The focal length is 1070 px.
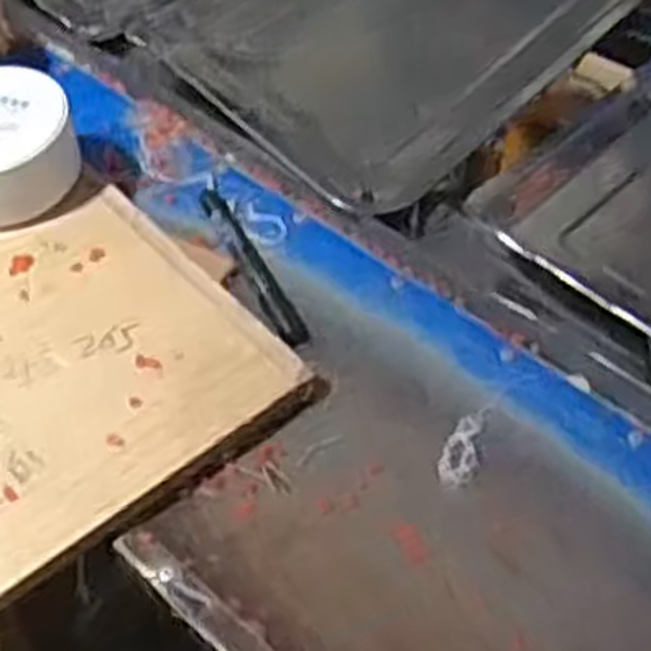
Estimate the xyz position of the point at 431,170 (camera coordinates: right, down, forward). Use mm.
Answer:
(71, -104, 719)

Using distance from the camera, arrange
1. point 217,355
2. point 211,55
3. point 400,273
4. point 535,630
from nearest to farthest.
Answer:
point 535,630
point 217,355
point 400,273
point 211,55

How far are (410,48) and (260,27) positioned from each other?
0.119 metres

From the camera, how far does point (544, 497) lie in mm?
574

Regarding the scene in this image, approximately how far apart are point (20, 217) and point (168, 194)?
4.08 inches

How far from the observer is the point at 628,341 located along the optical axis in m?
0.605

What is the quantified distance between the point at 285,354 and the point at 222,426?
0.059 metres

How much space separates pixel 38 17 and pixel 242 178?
257mm

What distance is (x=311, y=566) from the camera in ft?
1.810

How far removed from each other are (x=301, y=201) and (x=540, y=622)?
322 mm

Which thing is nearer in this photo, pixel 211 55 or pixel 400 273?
pixel 400 273

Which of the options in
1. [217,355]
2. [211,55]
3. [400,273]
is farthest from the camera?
[211,55]

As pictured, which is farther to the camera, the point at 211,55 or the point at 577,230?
the point at 211,55

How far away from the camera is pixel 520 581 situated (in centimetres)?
54.4

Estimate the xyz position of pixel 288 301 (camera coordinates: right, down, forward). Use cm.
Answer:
(-2.3, -1.5, 66.5)

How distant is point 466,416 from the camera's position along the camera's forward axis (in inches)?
24.05

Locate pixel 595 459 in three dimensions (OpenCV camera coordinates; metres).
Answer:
(0.145, 0.071, 0.592)

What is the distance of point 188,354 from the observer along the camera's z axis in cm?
61.2

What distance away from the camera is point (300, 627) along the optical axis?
0.529 m

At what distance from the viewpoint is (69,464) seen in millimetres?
568

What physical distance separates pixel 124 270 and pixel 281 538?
19.9 centimetres

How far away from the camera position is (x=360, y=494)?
0.579 meters

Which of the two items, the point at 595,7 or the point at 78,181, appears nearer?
the point at 78,181
